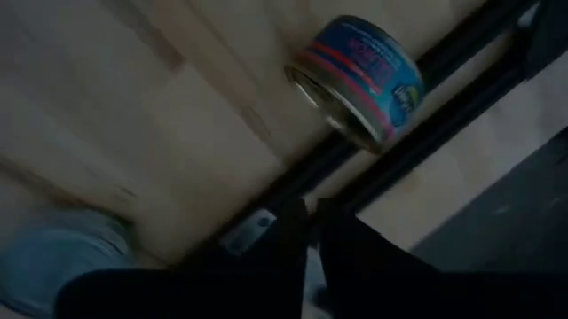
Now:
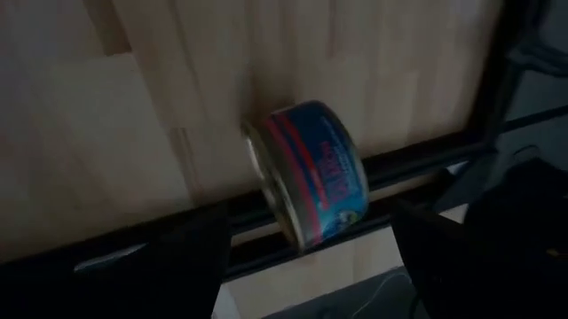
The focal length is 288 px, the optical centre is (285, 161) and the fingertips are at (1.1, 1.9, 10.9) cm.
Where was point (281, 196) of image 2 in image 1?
[341, 103]
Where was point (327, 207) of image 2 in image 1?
[379, 91]
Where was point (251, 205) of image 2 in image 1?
[331, 143]
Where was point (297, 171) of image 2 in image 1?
[341, 74]
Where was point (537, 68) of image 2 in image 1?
out of view
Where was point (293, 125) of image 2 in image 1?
[323, 43]
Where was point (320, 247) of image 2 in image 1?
[417, 162]
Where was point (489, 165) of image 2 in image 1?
out of view
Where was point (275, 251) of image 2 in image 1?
[372, 182]
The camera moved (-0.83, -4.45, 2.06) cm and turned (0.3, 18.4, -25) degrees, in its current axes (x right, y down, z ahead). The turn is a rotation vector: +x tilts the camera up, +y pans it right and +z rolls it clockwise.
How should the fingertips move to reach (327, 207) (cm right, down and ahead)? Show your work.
Same point in image 1: (379, 91)
Lens distortion: small
With the camera's turn undone = (379, 91) rotated by (-0.3, -18.4, 25) degrees = (305, 121)
Parallax in y = 121 − 207 = -86 px
Pixels from centre = 121 − 161 = -40 px
Depth = (focal length × move down − pixels from centre × move ahead) ÷ parallax = (288 × (-4.45) − (-40) × 2.06) ÷ (-86) = (-1281.6 − (-82.4)) ÷ (-86) = -1199.2 ÷ (-86) = 13.9 cm
Right of the camera = (x − centre x) × depth ÷ focal length = (327 − 285) × 13.9 ÷ 288 = 2.0 cm
Down from the camera = (y − centre y) × depth ÷ focal length = (207 − 161) × 13.9 ÷ 288 = 2.2 cm
Offset = (right, down, depth) − fingertips = (2.0, 2.2, 13.9) − (1.1, 1.9, 10.9) = (0.9, 0.3, 3.0) cm
Is that point where the fingertips would close? no
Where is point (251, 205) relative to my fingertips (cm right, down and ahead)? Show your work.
Same point in image 1: (331, 143)
Lens distortion: small
With the camera's turn undone = (331, 143) rotated by (-0.3, -18.4, 25) degrees = (244, 146)
Parallax in y = 146 − 205 = -59 px
Pixels from centre = 146 − 161 = -15 px
Depth = (focal length × move down − pixels from centre × move ahead) ÷ parallax = (288 × (-4.45) − (-15) × 2.06) ÷ (-59) = (-1281.6 − (-30.9)) ÷ (-59) = -1250.7 ÷ (-59) = 21.2 cm
Right of the camera = (x − centre x) × depth ÷ focal length = (251 − 285) × 21.2 ÷ 288 = -2.5 cm
Down from the camera = (y − centre y) × depth ÷ focal length = (205 − 161) × 21.2 ÷ 288 = 3.2 cm
Offset = (right, down, depth) − fingertips = (-2.5, 3.2, 21.2) − (1.1, 1.9, 10.9) = (-3.6, 1.3, 10.3) cm
Is that point where the fingertips would close? no
